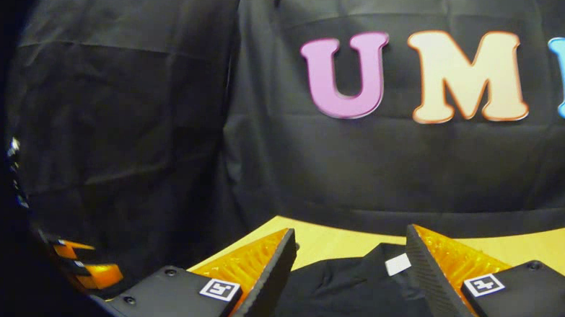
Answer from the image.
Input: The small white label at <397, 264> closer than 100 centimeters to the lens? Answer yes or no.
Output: yes
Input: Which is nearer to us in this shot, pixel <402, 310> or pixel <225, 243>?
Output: pixel <402, 310>
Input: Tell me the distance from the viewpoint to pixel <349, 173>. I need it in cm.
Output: 75 centimeters
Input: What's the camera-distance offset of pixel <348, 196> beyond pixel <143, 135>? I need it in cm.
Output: 15 centimeters
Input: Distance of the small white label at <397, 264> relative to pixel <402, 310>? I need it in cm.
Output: 14 centimeters
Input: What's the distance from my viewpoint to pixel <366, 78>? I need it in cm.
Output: 64 centimeters
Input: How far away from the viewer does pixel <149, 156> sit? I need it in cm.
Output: 64 centimeters
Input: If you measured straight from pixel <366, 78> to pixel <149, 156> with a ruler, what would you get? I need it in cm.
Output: 71 centimeters
